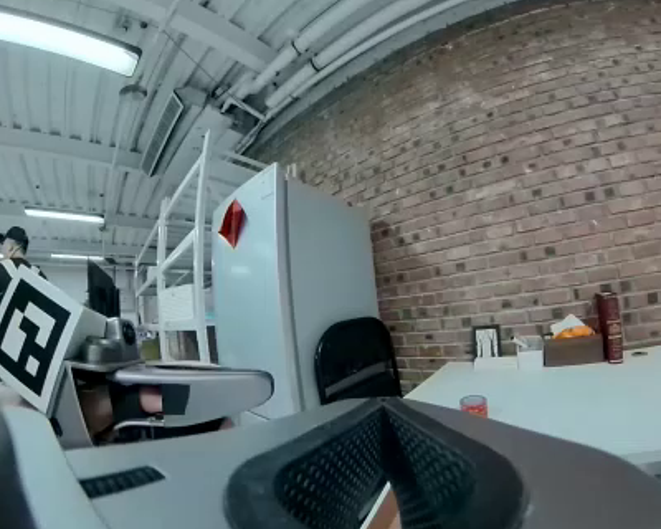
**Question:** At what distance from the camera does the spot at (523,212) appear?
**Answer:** Seen from the camera, the spot at (523,212) lies at a depth of 78.9 cm.

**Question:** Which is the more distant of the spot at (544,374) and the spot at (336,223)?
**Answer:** Checking the spot at (544,374) against the spot at (336,223), the farther from the camera turns out to be the spot at (336,223).

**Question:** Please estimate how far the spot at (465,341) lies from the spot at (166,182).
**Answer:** The spot at (465,341) and the spot at (166,182) are 323.3 cm apart.

